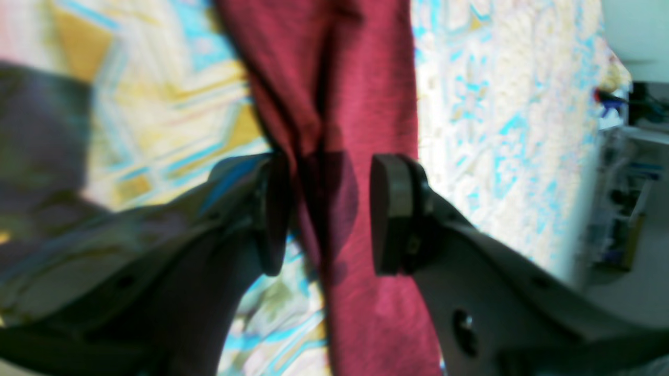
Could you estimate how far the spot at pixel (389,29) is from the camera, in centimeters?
About 13.9 centimeters.
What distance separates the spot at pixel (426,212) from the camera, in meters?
About 0.082 meters.
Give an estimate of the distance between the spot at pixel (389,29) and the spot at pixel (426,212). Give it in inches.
About 4.0 inches.
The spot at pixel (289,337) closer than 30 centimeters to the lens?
Yes.
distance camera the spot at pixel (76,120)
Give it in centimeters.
About 7.3 centimeters.
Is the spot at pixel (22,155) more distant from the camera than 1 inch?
Yes.
